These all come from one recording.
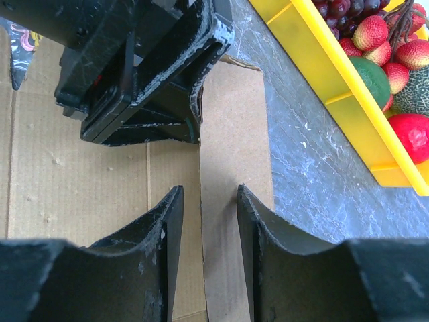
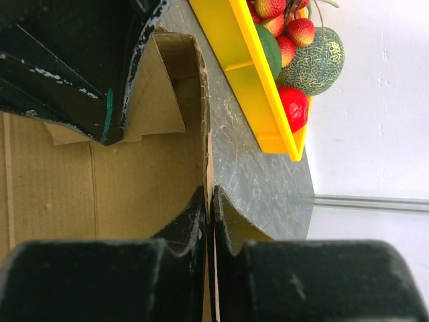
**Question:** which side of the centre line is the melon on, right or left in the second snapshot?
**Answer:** right

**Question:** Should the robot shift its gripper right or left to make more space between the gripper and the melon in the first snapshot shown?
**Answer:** left

